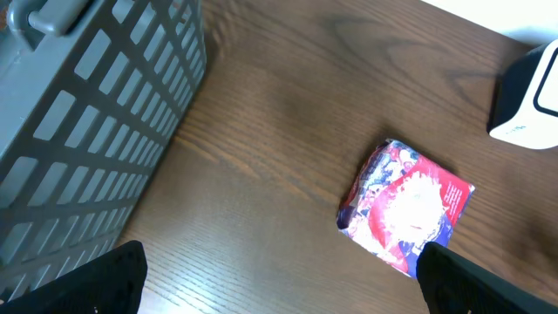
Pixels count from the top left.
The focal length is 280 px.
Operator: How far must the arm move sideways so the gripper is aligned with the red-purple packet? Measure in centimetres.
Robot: right 13.9 centimeters
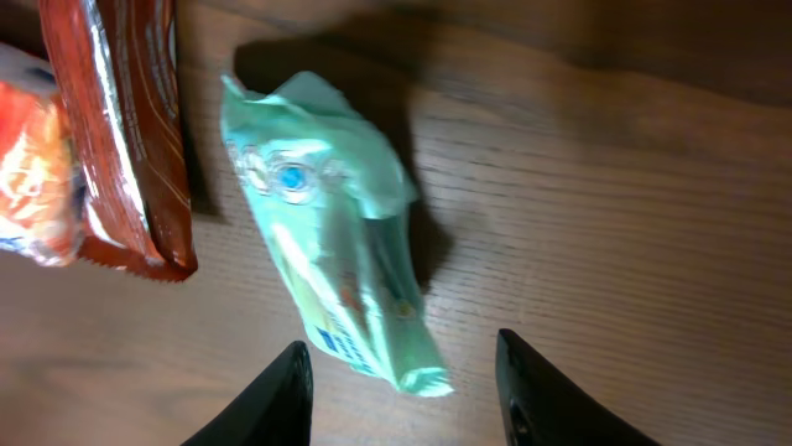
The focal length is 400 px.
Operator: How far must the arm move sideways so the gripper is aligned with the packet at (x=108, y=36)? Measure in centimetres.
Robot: left 7.6 centimeters
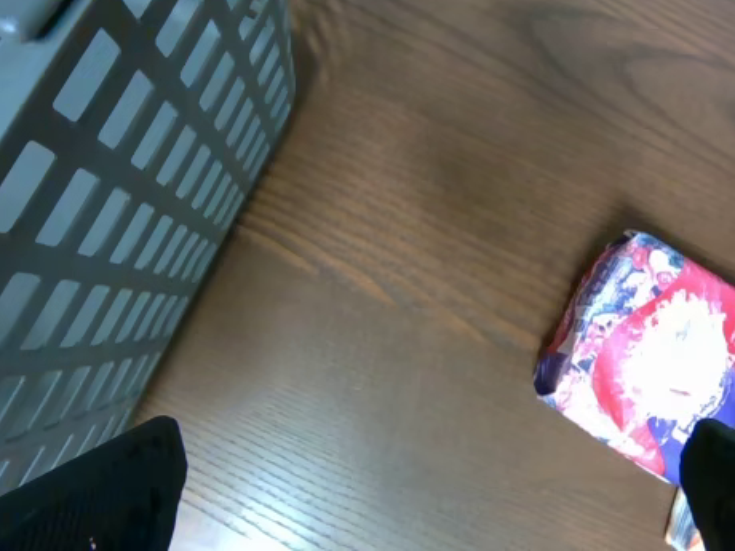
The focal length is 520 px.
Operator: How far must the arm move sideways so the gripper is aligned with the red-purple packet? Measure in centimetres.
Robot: right 14.1 centimeters
